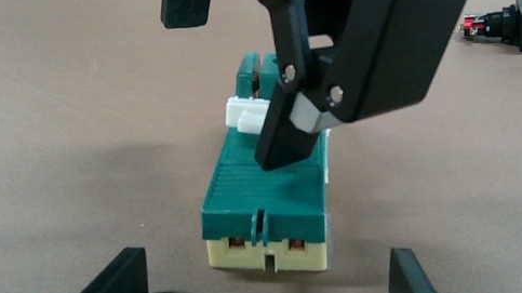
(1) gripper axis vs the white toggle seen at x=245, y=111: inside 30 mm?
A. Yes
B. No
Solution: B. No
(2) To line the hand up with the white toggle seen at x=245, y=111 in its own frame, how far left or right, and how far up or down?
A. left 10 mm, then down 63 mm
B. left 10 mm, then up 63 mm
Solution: B. left 10 mm, then up 63 mm
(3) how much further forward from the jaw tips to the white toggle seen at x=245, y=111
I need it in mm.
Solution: 14 mm.
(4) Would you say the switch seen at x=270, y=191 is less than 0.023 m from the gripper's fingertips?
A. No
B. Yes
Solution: A. No
